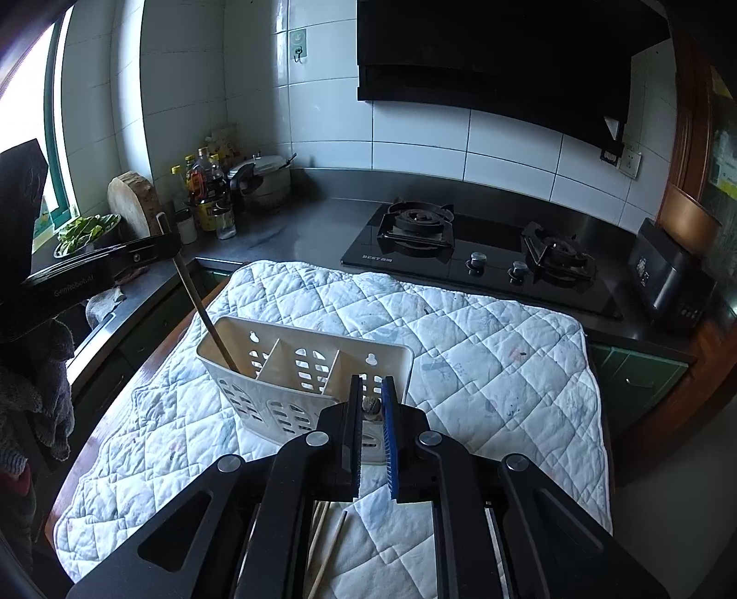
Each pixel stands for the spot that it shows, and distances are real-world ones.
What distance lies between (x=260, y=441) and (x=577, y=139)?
1.148 metres

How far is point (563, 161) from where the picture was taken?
681 mm

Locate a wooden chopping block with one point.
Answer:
[134,198]

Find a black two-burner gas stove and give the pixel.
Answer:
(461, 249)

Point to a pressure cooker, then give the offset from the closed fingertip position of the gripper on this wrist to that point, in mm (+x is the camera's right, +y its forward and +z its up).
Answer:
[263, 180], offset (-348, 700, 483)

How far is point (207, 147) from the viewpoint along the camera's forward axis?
0.836m

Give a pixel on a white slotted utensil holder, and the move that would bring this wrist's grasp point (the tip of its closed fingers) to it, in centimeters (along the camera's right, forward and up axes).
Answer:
(258,396), offset (-9.6, 10.0, -3.6)

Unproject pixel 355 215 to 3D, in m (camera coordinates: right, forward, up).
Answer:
(-0.036, 0.870, 0.314)

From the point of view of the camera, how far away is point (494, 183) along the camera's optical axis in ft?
2.726

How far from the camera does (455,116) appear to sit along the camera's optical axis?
724 mm

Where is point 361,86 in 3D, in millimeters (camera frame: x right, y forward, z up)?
(-16, 683, 716)

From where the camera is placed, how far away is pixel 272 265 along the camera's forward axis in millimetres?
600

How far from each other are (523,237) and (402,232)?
1.327 ft

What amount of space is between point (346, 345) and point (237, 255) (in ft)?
1.922

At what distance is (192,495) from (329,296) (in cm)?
47.9

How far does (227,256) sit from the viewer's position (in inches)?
27.51

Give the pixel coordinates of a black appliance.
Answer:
(668, 281)

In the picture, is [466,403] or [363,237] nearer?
[466,403]

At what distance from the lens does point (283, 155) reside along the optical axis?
970 millimetres

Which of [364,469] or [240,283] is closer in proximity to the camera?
[364,469]

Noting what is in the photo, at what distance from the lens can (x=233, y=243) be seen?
2.459 ft

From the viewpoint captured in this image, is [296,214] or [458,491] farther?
[296,214]

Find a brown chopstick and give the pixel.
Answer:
[198, 304]
